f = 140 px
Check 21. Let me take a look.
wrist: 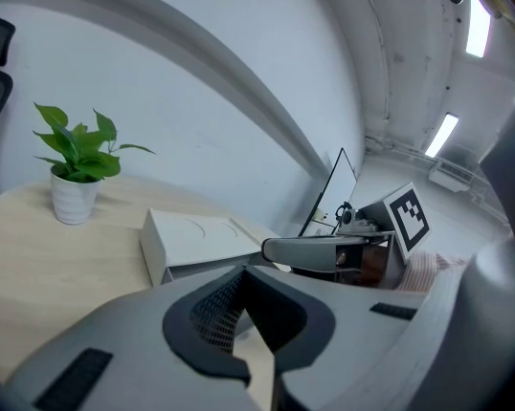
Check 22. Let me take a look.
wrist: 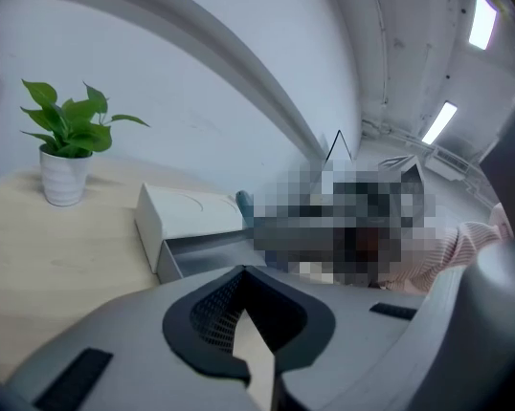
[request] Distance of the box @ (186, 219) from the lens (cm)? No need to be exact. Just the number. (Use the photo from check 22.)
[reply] 22
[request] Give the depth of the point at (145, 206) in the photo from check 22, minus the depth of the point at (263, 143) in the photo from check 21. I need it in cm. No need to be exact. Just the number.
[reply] -85
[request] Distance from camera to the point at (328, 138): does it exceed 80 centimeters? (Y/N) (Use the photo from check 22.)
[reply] Y.
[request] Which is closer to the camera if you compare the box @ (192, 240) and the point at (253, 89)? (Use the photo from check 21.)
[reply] box @ (192, 240)
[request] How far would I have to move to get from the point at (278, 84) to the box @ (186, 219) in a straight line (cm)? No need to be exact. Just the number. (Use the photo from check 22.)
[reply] 97
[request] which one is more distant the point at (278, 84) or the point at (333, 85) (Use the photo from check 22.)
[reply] point at (333, 85)
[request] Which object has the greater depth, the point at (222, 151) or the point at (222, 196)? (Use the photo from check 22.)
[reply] point at (222, 151)
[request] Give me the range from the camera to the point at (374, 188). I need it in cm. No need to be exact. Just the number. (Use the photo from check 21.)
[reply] 321
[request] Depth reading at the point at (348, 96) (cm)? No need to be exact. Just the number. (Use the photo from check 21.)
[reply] 152
